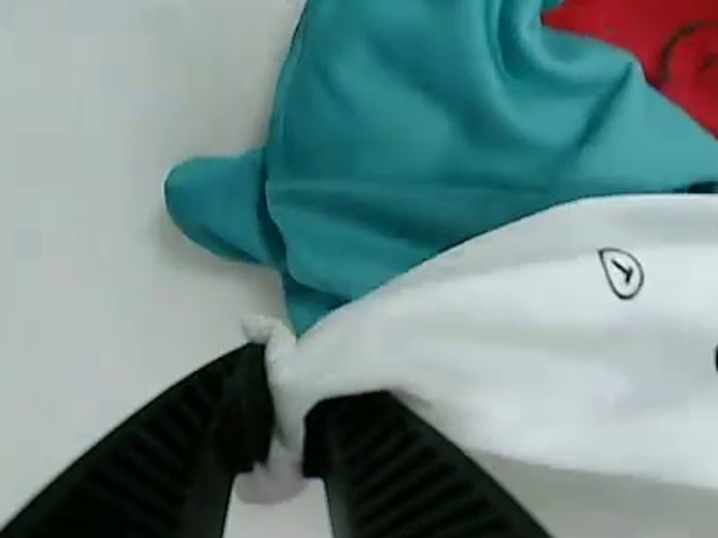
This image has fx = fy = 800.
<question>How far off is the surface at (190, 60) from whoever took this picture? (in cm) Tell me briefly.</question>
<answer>The distance from the camera to the surface at (190, 60) is 33.2 cm.</answer>
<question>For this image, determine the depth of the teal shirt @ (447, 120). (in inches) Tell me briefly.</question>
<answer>The distance from the camera to the teal shirt @ (447, 120) is 10.4 in.</answer>
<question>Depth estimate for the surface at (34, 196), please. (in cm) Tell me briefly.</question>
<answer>In this image, the depth of the surface at (34, 196) is roughly 35.2 cm.</answer>
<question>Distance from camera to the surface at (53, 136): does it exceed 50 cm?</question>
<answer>no</answer>
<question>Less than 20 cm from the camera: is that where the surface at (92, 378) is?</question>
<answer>no</answer>
